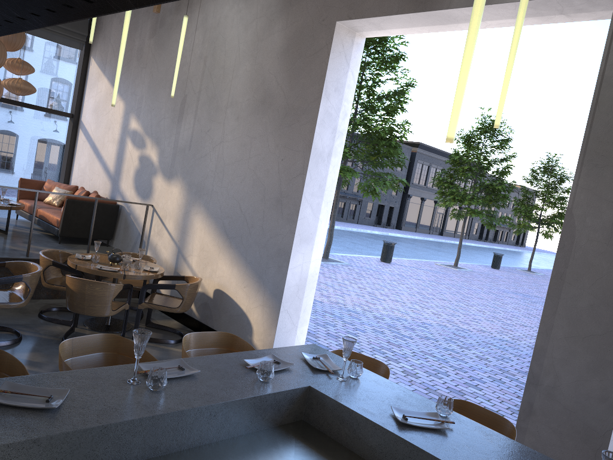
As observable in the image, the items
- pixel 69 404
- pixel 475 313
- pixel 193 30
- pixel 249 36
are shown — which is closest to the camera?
pixel 69 404

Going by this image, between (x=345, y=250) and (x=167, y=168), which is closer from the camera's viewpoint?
(x=167, y=168)

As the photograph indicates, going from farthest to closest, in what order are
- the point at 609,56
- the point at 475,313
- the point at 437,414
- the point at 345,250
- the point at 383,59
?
1. the point at 345,250
2. the point at 383,59
3. the point at 475,313
4. the point at 609,56
5. the point at 437,414

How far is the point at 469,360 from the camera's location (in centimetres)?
820

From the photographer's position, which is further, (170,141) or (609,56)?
(170,141)

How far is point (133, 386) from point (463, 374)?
605 centimetres

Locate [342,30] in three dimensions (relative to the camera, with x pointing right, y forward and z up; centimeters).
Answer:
(38, 559, 210)

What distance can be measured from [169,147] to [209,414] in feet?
19.4

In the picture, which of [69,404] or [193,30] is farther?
[193,30]

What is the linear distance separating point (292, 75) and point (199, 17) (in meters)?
2.28

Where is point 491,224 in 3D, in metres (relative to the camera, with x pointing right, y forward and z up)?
(7.49, 21.54, 0.21)

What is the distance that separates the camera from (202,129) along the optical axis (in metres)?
7.04

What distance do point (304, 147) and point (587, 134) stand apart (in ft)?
9.19

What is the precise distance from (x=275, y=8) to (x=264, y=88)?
0.94m

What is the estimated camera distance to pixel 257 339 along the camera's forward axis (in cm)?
597

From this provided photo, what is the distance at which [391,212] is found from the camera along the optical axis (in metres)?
46.7

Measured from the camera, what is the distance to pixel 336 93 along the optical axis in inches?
225

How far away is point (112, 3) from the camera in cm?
85

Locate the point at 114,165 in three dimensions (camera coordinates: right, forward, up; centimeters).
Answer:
(-317, 874, 107)

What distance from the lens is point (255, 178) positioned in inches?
245

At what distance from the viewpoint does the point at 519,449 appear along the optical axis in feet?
7.88

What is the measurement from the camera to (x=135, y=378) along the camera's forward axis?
2.31 m

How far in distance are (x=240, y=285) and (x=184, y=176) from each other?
1.92 metres
